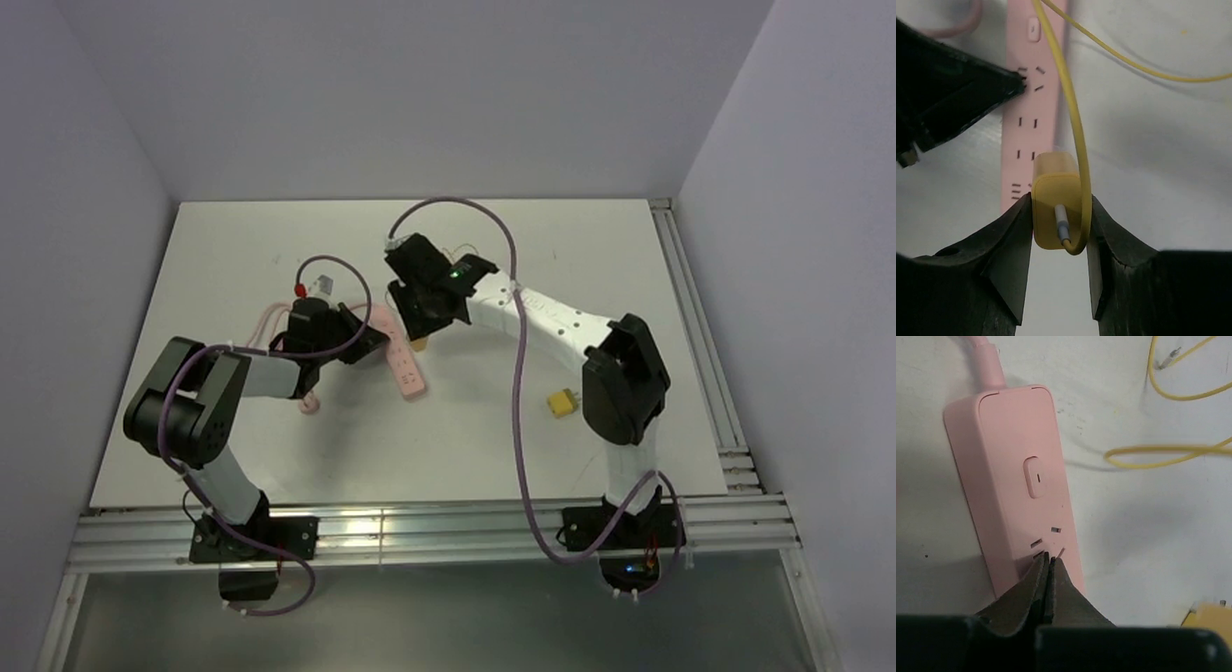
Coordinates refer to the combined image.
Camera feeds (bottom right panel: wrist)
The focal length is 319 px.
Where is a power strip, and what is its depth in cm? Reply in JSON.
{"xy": [1017, 483], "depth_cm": 13.3}
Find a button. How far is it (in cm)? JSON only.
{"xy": [1036, 477], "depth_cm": 13.8}
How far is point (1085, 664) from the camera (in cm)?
3.1
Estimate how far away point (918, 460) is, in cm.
12.8
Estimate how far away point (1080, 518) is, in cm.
21.5
